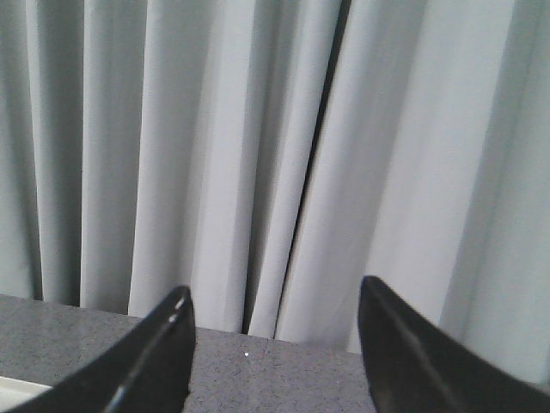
Query: Say how far the surface at (176, 142) is from the surface at (172, 83).
Result: About 3.4 inches
Query: the camera and the surface at (172, 83) less than 10 inches apart?
Result: No
Query: What's the as-the-crow-flies distance from the surface at (493, 231) to the surface at (234, 118)?
Result: About 16.7 inches
Query: Compute the norm of the vector from the surface at (480, 77) to the surface at (94, 58).
Result: About 21.0 inches
Query: Say the depth of the surface at (480, 77).
Result: About 22.1 inches
Query: Say the depth of the surface at (335, 361).
Result: About 24.4 inches
